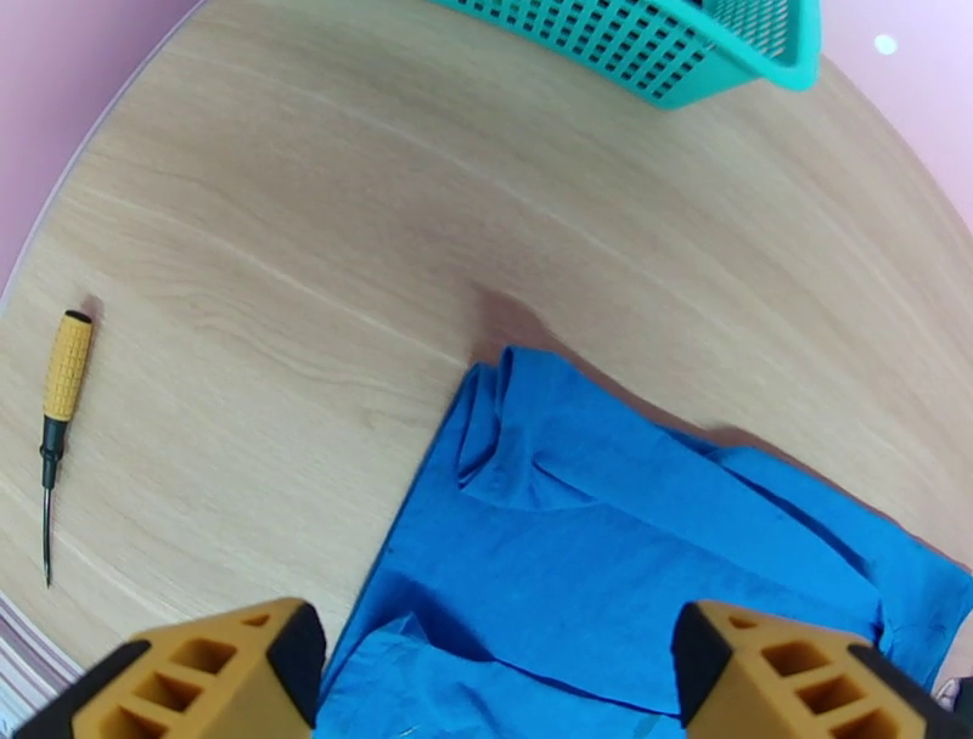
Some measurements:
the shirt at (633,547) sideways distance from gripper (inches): 2.8 to the right
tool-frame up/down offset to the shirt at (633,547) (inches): 4.1 down
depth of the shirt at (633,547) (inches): 9.7
